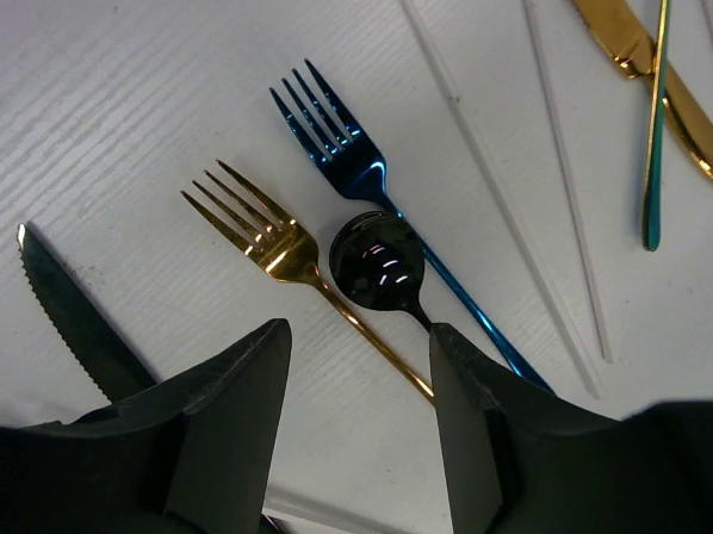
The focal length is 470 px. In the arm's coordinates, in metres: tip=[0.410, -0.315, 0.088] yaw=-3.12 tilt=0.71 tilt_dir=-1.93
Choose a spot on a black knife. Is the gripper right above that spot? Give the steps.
Black knife: pixel (110, 362)
Going straight down, the gripper lands at: (327, 291)
Gap right in the picture ~ -0.087 m
Gap up in the picture ~ -0.023 m
Picture right, in the arm's axes = (cos(yaw), sin(yaw)) = (cos(-3.12), sin(-3.12)) = (-1.000, -0.022)
Picture up, in the arm's axes = (-sin(yaw), cos(yaw)) = (0.022, -1.000)
Move = gap right * picture right + gap up * picture up = -0.087 * (-1.000, -0.022) + (-0.023) * (0.022, -1.000) = (0.086, 0.025) m
Target = tip + move = (0.410, -0.315) + (0.086, 0.025) = (0.496, -0.290) m
Distance to move = sqrt(0.086**2 + 0.025**2) = 0.090 m
Lined up (within 0.02 m)? 0.090 >= 0.02, so no
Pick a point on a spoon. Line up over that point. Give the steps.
Spoon: pixel (377, 252)
Going straight down, the gripper lands at: (327, 291)
Gap right in the picture ~ 0.014 m
Gap up in the picture ~ 0.020 m
Picture right, in the arm's axes = (cos(yaw), sin(yaw)) = (cos(-3.12), sin(-3.12)) = (-1.000, -0.022)
Picture up, in the arm's axes = (-sin(yaw), cos(yaw)) = (0.022, -1.000)
Move = gap right * picture right + gap up * picture up = 0.014 * (-1.000, -0.022) + 0.020 * (0.022, -1.000) = (-0.014, -0.020) m
Target = tip + move = (0.410, -0.315) + (-0.014, -0.020) = (0.396, -0.335) m
Distance to move = sqrt((-0.014)**2 + (-0.020)**2) = 0.024 m
Lined up before moving (within 0.02 m)? 0.024 >= 0.02, so no
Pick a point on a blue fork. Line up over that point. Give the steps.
Blue fork: pixel (351, 162)
Going straight down, the gripper lands at: (327, 291)
Gap right in the picture ~ 0.009 m
Gap up in the picture ~ 0.053 m
Picture right, in the arm's axes = (cos(yaw), sin(yaw)) = (cos(-3.12), sin(-3.12)) = (-1.000, -0.022)
Picture up, in the arm's axes = (-sin(yaw), cos(yaw)) = (0.022, -1.000)
Move = gap right * picture right + gap up * picture up = 0.009 * (-1.000, -0.022) + 0.053 * (0.022, -1.000) = (-0.008, -0.053) m
Target = tip + move = (0.410, -0.315) + (-0.008, -0.053) = (0.402, -0.368) m
Distance to move = sqrt((-0.008)**2 + (-0.053)**2) = 0.054 m
Lined up before moving (within 0.02 m)? 0.054 >= 0.02, so no
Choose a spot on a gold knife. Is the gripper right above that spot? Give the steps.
Gold knife: pixel (615, 26)
Going straight down, the gripper lands at: (327, 291)
Gap right in the picture ~ 0.122 m
Gap up in the picture ~ 0.108 m
Picture right, in the arm's axes = (cos(yaw), sin(yaw)) = (cos(-3.12), sin(-3.12)) = (-1.000, -0.022)
Picture up, in the arm's axes = (-sin(yaw), cos(yaw)) = (0.022, -1.000)
Move = gap right * picture right + gap up * picture up = 0.122 * (-1.000, -0.022) + 0.108 * (0.022, -1.000) = (-0.120, -0.111) m
Target = tip + move = (0.410, -0.315) + (-0.120, -0.111) = (0.290, -0.426) m
Distance to move = sqrt((-0.120)**2 + (-0.111)**2) = 0.163 m
Lined up (within 0.02 m)? 0.163 >= 0.02, so no
